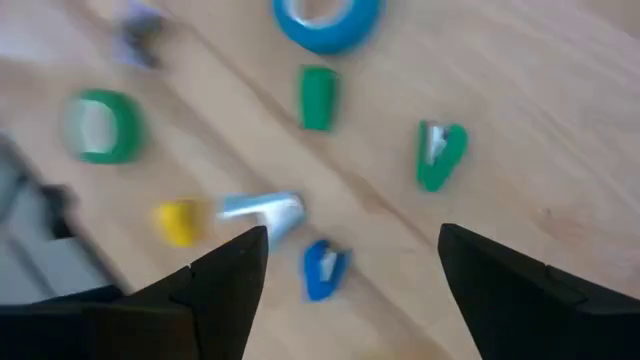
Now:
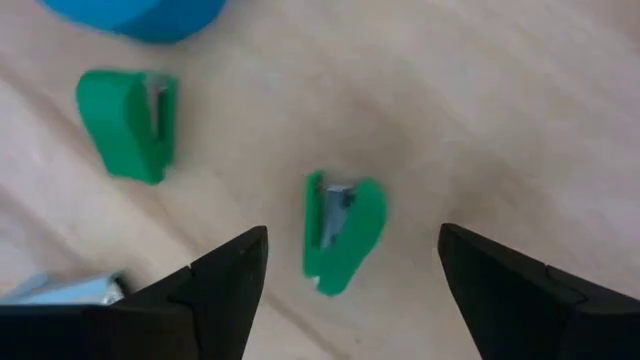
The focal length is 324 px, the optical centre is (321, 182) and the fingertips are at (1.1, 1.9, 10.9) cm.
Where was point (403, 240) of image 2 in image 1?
[477, 163]
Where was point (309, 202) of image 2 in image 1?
[419, 137]
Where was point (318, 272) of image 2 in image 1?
[424, 178]
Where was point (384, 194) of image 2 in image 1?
[466, 133]
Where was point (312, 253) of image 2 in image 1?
[419, 165]
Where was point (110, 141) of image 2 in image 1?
[311, 107]
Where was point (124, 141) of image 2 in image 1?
[319, 107]
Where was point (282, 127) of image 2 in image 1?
[404, 97]
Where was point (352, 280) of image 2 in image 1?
[446, 181]
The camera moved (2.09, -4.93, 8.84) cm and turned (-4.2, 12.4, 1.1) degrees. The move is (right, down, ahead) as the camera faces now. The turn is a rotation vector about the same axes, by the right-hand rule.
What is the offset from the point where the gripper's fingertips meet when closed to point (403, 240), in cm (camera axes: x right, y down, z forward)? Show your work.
Match in image 1: (477, 163)
Lens distortion: small
Without the rotation = (477, 163) rotated by (4.2, -12.4, -1.1) degrees = (398, 139)
Shift in y = 139 - 240 = -101 px
Pixels from centre = 139 - 182 = -43 px
Depth = (focal length * move down - pixels from centre * move ahead) / shift = (324 * (-4.93) - (-43) * 8.84) / (-101) = (-1597.32 - (-380.12)) / (-101) = -1217.2 / (-101) = 12.1 cm
Right of the camera = (x - centre x) * depth / focal length = (403 - 321) * 12.1 / 324 = 3.1 cm
Down from the camera = (y - centre y) * depth / focal length = (240 - 182) * 12.1 / 324 = 2.2 cm
Offset = (right, down, depth) - fingertips = (3.1, 2.2, 12.1) - (1.1, 1.9, 10.9) = (2.0, 0.3, 1.2) cm
Would the fingertips close on that exact spot? maybe
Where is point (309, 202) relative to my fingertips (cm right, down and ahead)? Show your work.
Match in image 1: (419, 137)
Lens distortion: small
Without the rotation = (419, 137) rotated by (4.2, -12.4, -1.1) degrees = (346, 114)
Shift in y = 114 - 202 = -88 px
Pixels from centre = 114 - 182 = -68 px
Depth = (focal length * move down - pixels from centre * move ahead) / shift = (324 * (-4.93) - (-68) * 8.84) / (-88) = (-1597.32 - (-601.12)) / (-88) = -996.2 / (-88) = 11.3 cm
Right of the camera = (x - centre x) * depth / focal length = (309 - 321) * 11.3 / 324 = -0.4 cm
Down from the camera = (y - centre y) * depth / focal length = (202 - 182) * 11.3 / 324 = 0.7 cm
Offset = (right, down, depth) - fingertips = (-0.4, 0.7, 11.3) - (1.1, 1.9, 10.9) = (-1.5, -1.2, 0.4) cm
Would the fingertips close on that exact spot? maybe
